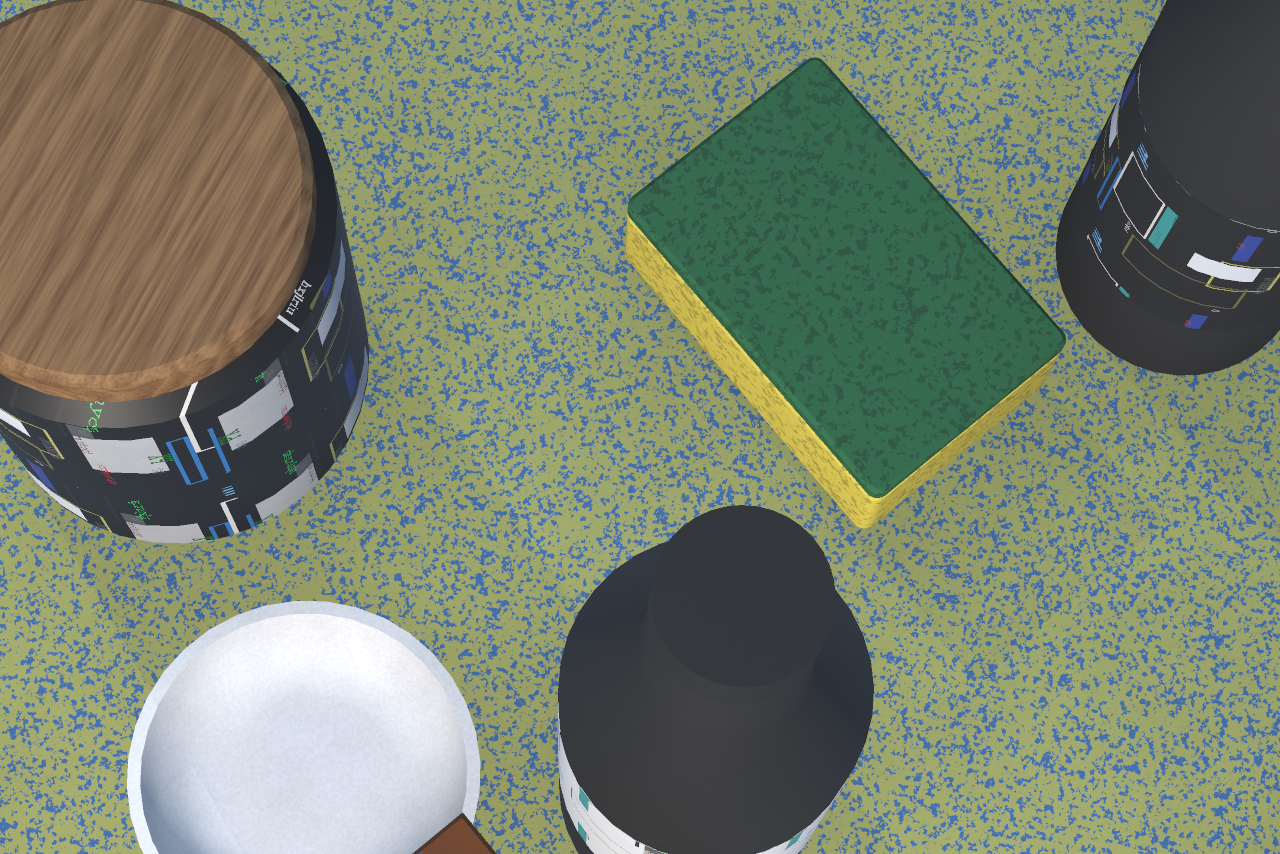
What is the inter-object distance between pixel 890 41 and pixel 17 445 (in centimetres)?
23.9

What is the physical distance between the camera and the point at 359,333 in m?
0.726

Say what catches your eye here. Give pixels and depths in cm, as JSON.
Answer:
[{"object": "bowl", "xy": [302, 739], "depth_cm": 73.9}, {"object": "jar", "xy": [168, 273], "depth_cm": 62.7}]

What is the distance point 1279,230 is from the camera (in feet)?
2.156

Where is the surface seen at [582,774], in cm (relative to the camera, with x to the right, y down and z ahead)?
(-1.1, 6.6, 60.7)

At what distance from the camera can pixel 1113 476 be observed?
2.503 feet

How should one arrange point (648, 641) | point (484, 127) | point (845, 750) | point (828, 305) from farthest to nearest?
point (484, 127)
point (828, 305)
point (845, 750)
point (648, 641)

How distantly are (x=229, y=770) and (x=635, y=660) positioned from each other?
19.4 centimetres

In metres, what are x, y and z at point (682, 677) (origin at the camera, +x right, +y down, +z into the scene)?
(0.007, 0.041, 0.526)

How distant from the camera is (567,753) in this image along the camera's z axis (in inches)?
24.40

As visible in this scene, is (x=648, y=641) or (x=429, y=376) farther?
(x=429, y=376)

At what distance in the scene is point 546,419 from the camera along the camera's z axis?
2.503 ft

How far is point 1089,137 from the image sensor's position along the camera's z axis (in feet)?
2.570

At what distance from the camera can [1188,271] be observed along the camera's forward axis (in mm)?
696

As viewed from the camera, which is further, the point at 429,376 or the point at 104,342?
the point at 429,376

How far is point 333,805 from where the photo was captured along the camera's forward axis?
73.6 cm

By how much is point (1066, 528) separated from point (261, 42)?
22.8cm

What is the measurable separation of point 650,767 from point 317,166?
149 millimetres
